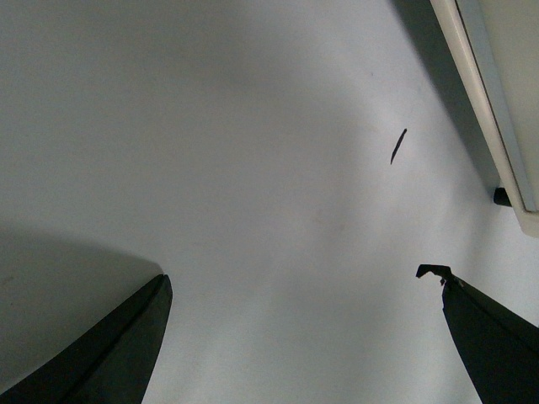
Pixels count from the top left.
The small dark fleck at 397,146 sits eleven centimetres from the gripper's fingertips.
